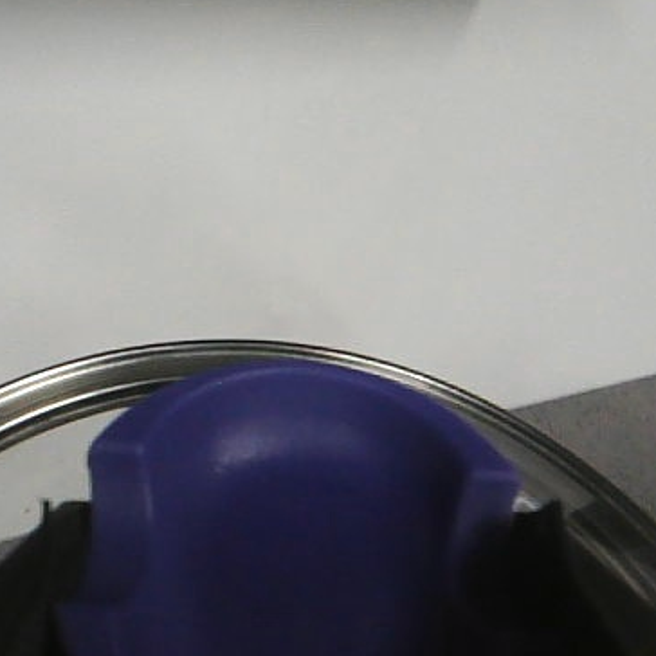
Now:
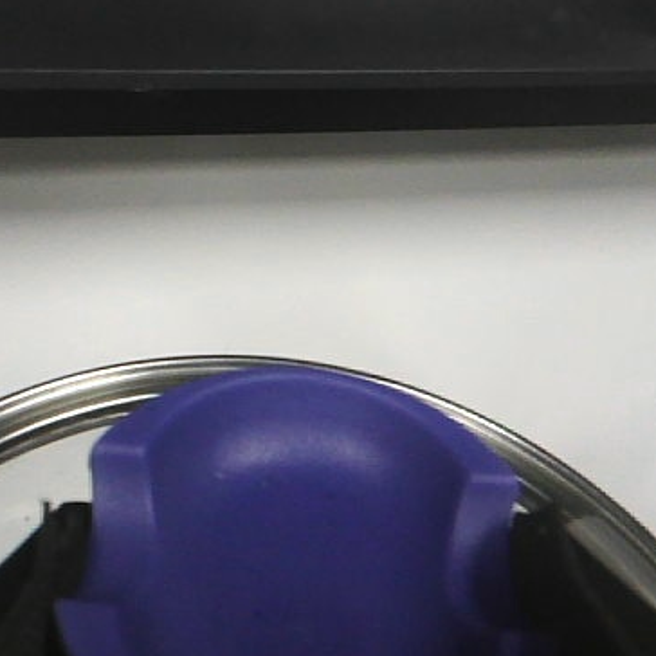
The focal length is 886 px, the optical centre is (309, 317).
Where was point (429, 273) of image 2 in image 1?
[162, 74]
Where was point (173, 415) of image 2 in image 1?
moved
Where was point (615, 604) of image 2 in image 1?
on the gripper
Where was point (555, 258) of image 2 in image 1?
[315, 64]
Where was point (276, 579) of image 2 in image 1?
moved
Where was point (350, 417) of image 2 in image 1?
moved
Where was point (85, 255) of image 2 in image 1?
out of view
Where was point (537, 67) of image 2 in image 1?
out of view
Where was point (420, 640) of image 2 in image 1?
moved
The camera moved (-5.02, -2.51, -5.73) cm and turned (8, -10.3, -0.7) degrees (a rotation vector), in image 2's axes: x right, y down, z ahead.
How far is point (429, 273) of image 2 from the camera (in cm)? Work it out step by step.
Same point in image 1: (162, 74)
Lens distortion: small
Without the rotation = (162, 74) rotated by (-8, 10.3, 0.7) degrees = (327, 205)
Parallax in x = 327 - 429 = -102 px
Pixels from centre = 327 - 309 = 18 px
Depth = (focal length × move right - pixels from centre × move ahead) / parallax = (886 × (-5.02) - 18 × (-5.73)) / (-102) = (-4447.72 - (-103.14)) / (-102) = -4344.58 / (-102) = 42.6 cm
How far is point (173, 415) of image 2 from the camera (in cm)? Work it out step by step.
Same point in image 1: it moved, so can't triangulate
Depth ≈ 11.5 cm
